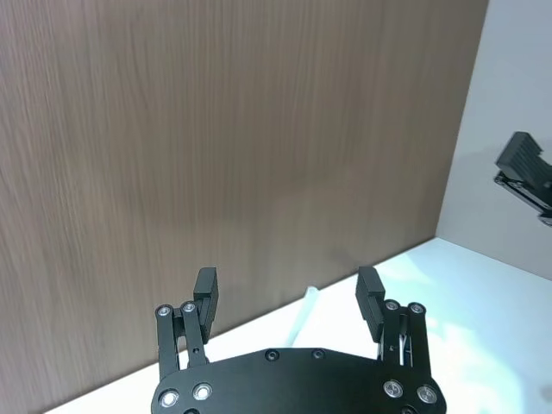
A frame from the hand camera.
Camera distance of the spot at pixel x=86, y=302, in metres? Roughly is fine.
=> 0.34 m.
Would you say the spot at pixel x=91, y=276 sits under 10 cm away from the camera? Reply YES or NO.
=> NO.
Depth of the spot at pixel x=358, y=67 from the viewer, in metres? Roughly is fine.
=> 0.47 m.
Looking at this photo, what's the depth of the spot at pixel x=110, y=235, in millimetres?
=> 336 mm.
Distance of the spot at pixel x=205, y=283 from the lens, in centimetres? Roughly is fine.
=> 16 cm.
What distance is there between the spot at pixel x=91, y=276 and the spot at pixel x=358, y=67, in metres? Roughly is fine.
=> 0.42 m.
